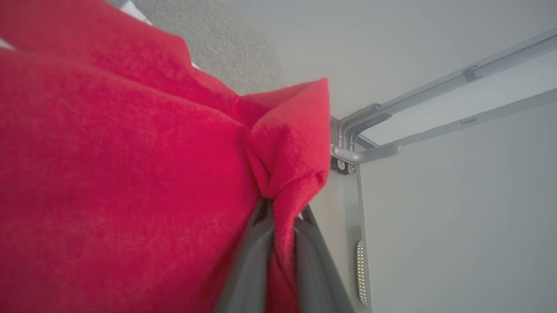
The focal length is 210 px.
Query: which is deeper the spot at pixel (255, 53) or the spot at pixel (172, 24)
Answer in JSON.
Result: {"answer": "spot at pixel (255, 53)"}
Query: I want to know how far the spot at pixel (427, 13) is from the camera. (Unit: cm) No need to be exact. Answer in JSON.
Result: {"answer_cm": 44}
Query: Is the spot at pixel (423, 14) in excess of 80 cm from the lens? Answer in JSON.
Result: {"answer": false}
